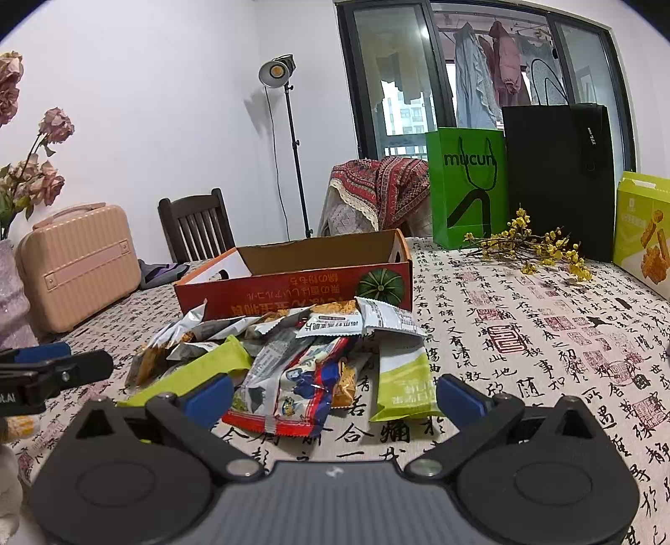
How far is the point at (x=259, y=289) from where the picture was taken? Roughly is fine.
Somewhere near 0.39 meters.
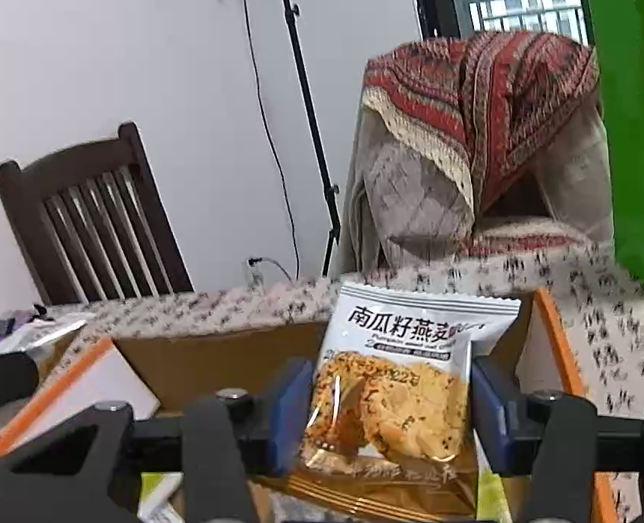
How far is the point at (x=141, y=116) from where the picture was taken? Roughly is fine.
Somewhere near 1.27 meters.
